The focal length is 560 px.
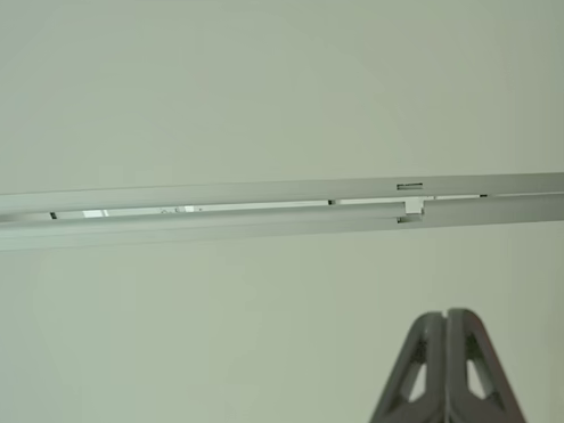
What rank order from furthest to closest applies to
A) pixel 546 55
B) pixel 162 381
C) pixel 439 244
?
pixel 162 381 → pixel 439 244 → pixel 546 55

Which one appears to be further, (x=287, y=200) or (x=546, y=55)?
(x=287, y=200)

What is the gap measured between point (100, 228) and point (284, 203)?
258 mm

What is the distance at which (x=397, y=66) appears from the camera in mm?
702

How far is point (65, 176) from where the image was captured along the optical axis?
851mm

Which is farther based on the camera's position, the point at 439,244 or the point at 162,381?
the point at 162,381

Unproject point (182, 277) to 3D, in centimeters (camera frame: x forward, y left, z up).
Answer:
(89.0, 14.2, -10.1)

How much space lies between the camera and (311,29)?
70.6 centimetres

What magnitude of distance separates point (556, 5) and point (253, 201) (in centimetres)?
46.1

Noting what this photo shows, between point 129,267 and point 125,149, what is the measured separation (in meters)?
0.178

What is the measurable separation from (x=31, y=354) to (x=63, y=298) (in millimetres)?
129

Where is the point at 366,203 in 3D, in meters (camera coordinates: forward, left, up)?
(0.789, -0.117, 0.012)

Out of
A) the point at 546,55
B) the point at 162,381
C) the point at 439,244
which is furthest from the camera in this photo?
the point at 162,381

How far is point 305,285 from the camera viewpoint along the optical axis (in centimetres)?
86.2

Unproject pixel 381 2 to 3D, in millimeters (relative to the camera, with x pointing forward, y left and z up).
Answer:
(676, -116, 242)

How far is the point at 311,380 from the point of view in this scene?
3.075ft

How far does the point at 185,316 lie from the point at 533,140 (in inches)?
22.87

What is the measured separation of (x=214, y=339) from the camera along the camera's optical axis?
0.928 metres

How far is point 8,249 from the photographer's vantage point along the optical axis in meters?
0.903

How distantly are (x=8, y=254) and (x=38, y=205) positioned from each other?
9.7cm

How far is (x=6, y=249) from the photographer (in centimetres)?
90.3

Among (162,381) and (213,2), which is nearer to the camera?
(213,2)

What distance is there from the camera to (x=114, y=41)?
75.9cm
